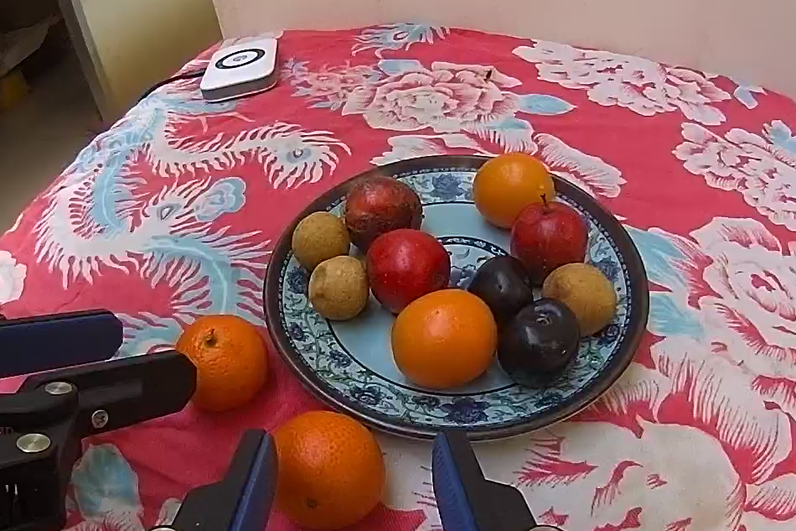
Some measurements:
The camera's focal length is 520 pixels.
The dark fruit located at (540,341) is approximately 3 centimetres in width.
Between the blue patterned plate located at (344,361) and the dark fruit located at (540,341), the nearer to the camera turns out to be the dark fruit.
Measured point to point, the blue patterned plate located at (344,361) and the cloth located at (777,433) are 17 centimetres apart.
